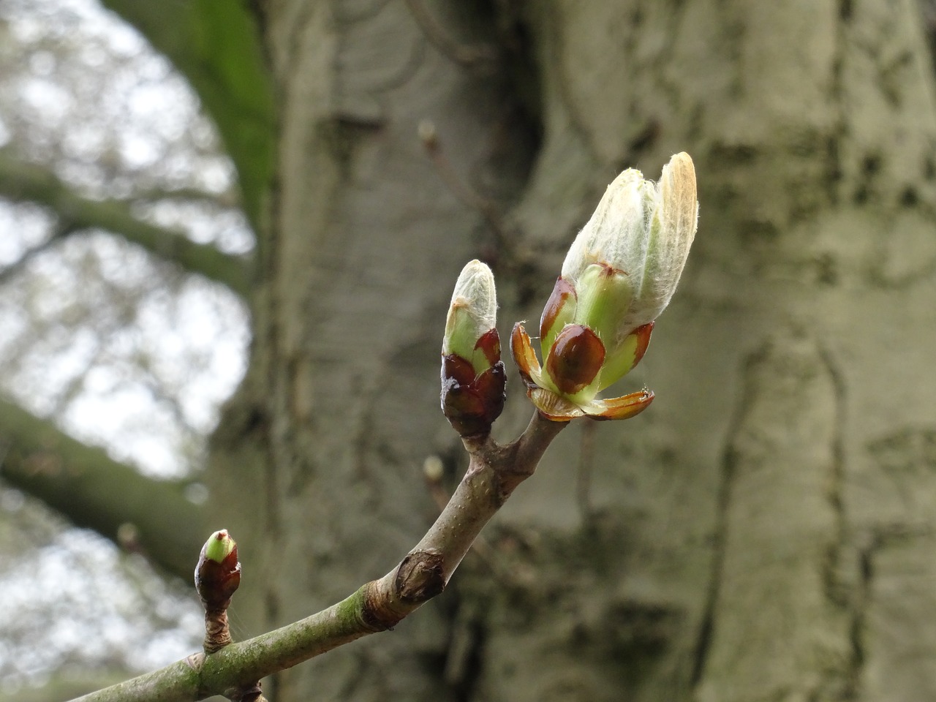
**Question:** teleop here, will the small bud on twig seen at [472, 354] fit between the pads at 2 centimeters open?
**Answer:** yes

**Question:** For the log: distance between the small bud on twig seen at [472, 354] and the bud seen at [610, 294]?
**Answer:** It's about 26 millimeters.

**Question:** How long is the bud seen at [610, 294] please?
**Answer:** around 46 millimeters

